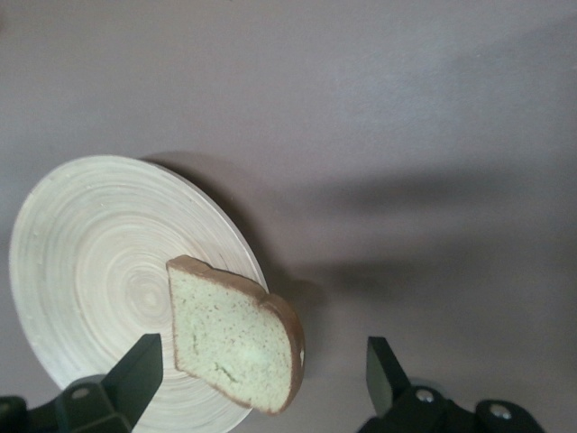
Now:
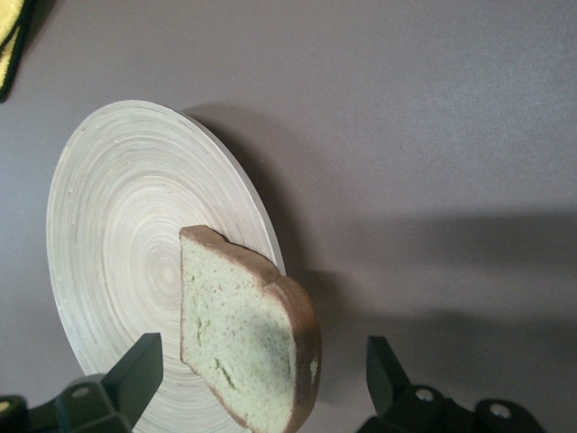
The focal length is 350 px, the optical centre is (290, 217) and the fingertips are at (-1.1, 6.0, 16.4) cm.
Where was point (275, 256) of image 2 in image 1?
[260, 278]
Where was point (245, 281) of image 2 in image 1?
[241, 302]
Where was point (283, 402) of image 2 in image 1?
[282, 383]
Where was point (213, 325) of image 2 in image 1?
[210, 336]
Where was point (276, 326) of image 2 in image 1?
[272, 331]
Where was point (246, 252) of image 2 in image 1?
[234, 277]
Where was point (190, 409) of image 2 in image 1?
[187, 406]
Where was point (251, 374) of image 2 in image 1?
[252, 369]
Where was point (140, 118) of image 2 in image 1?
[117, 170]
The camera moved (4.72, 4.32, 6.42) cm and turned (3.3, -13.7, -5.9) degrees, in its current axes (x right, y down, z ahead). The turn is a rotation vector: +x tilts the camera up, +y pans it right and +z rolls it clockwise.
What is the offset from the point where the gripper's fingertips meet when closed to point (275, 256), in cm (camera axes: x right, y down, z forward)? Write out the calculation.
Match in image 1: (260, 278)
Lens distortion: small
Corrected for the turn = (260, 278) rotated by (-3.3, 13.7, 5.9) degrees = (337, 300)
Shift in x = 337 - 275 = 62 px
Pixels from centre = 337 - 290 = 47 px
Depth = (focal length * move right - pixels from centre * move ahead) / shift = (350 * 4.72 - 47 * 6.42) / 62 = (1652 - 301.74) / 62 = 1350.26 / 62 = 21.8 cm
Right of the camera = (x - centre x) * depth / focal length = (275 - 290) * 21.8 / 350 = -0.9 cm
Down from the camera = (y - centre y) * depth / focal length = (256 - 217) * 21.8 / 350 = 2.4 cm
From the fingertips = (right, down, depth) - fingertips = (-0.9, 2.4, 21.8) - (-1.1, 6.0, 16.4) = (0.2, -3.6, 5.4) cm
Between the fingers? no
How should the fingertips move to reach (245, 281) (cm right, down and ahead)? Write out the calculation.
Match in image 1: (241, 302)
Lens distortion: small
Corrected for the turn = (241, 302) rotated by (-3.3, 13.7, 5.9) degrees = (315, 322)
Shift in x = 315 - 245 = 70 px
Pixels from centre = 315 - 290 = 25 px
Depth = (focal length * move right - pixels from centre * move ahead) / shift = (350 * 4.72 - 25 * 6.42) / 70 = (1652 - 160.5) / 70 = 1491.5 / 70 = 21.3 cm
Right of the camera = (x - centre x) * depth / focal length = (245 - 290) * 21.3 / 350 = -2.7 cm
Down from the camera = (y - centre y) * depth / focal length = (281 - 217) * 21.3 / 350 = 3.9 cm
From the fingertips = (right, down, depth) - fingertips = (-2.7, 3.9, 21.3) - (-1.1, 6.0, 16.4) = (-1.6, -2.1, 4.9) cm
Between the fingers? no
